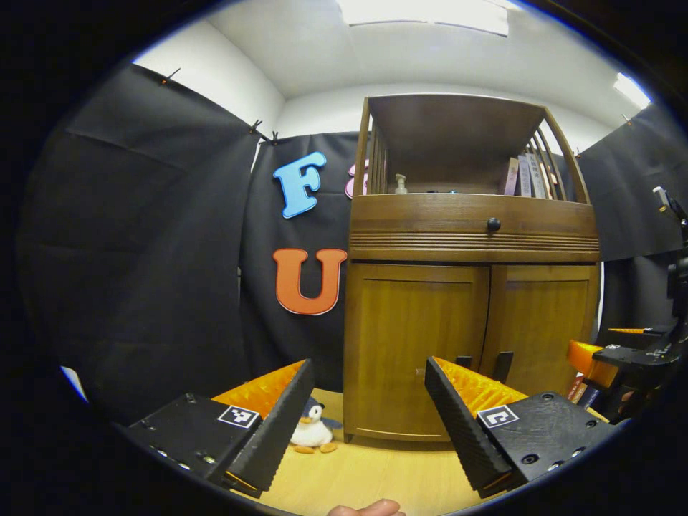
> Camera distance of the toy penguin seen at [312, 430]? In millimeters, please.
approximately 417 millimeters
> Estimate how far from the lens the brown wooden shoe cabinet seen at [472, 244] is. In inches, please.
approximately 14.3 inches
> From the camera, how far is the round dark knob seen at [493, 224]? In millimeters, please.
approximately 341 millimeters
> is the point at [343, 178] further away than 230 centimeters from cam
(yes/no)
no
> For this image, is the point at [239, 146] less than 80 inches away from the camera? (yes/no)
yes
